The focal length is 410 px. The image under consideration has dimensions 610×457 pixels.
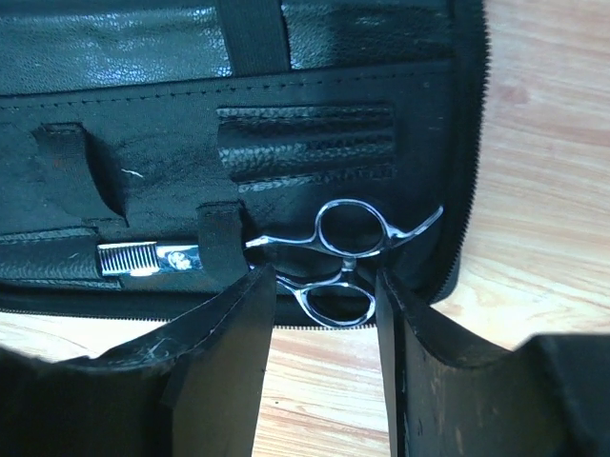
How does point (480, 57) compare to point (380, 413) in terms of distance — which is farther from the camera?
point (380, 413)

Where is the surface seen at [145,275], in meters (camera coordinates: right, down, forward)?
(-0.064, 0.019, 0.170)

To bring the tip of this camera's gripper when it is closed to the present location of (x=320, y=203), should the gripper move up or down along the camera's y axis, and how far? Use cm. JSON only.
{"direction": "up", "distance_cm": 2.6}

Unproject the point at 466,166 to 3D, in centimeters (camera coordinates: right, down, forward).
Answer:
(5.2, -2.0, 12.6)

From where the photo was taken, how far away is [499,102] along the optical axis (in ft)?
0.383

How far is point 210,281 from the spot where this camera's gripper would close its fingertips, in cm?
4.9

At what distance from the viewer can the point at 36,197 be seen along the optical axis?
0.162 metres

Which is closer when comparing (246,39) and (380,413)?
(246,39)

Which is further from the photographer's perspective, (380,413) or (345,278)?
(380,413)

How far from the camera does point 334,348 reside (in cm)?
19.5

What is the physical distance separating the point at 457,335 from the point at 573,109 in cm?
8.2

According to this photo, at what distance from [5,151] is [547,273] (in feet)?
0.665

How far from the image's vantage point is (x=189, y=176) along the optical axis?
144mm

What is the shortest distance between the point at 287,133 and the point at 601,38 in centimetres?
9.1

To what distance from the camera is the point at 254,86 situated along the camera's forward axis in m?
0.123

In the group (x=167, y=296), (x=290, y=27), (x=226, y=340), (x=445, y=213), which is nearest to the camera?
(x=226, y=340)

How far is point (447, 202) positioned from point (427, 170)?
0.014 meters

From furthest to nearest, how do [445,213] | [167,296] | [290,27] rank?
[167,296] → [445,213] → [290,27]

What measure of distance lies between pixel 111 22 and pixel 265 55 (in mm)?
45

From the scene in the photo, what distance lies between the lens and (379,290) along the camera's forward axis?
122mm

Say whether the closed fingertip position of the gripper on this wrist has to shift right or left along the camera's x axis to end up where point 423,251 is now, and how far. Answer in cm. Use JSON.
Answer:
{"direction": "right", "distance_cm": 3.6}

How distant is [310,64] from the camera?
0.384 feet

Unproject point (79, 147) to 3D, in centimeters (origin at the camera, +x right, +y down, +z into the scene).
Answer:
(-7.4, -2.7, 14.1)

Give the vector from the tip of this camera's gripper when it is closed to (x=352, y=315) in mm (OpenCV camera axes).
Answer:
(12, 17, 12)

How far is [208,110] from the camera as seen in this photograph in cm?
13.0

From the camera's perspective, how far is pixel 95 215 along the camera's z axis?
0.521 ft

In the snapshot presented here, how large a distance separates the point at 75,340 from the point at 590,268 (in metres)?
0.250
